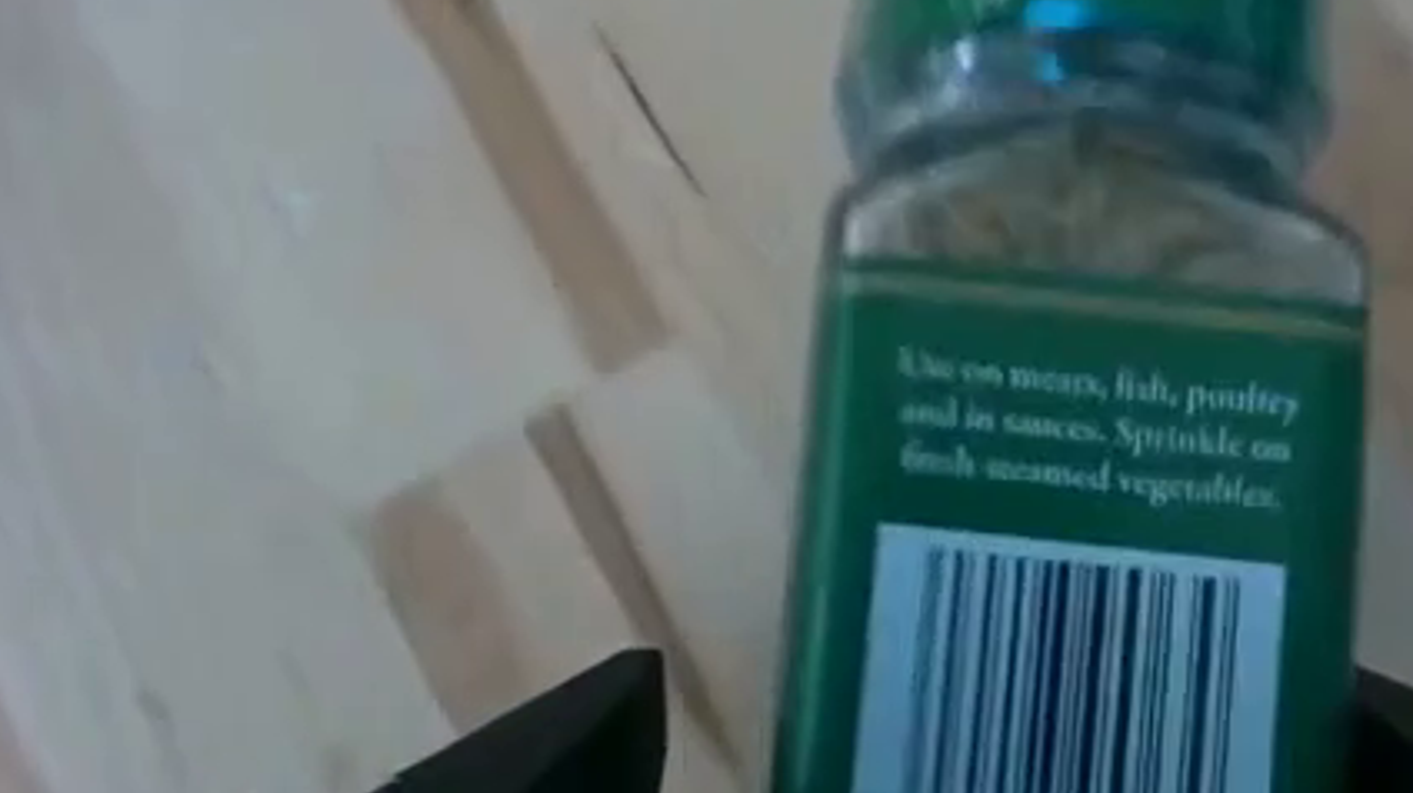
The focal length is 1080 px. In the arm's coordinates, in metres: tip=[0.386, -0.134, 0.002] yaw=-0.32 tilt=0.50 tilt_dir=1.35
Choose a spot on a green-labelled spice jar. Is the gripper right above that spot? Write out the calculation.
Green-labelled spice jar: pixel (1061, 728)
Where the gripper would land: (949, 691)
Offset right in the image ≈ 0.007 m
Offset up in the image ≈ -0.001 m
Image right, in the arm's axes = (cos(yaw), sin(yaw)) = (cos(-0.32), sin(-0.32)) = (0.949, -0.315)
Image up, in the arm's axes = (-sin(yaw), cos(yaw)) = (0.315, 0.949)
Move = offset right · image right + offset up · image up = 0.007 · (0.949, -0.315) + (-0.001) · (0.315, 0.949) = (0.006, -0.003) m
Goal = tip + move = (0.386, -0.134) + (0.006, -0.003) = (0.392, -0.137) m
Distance to move = √(0.006² + (-0.003)²) = 0.007 m
Lined up (within 0.02 m)? 0.007 < 0.02, so yes
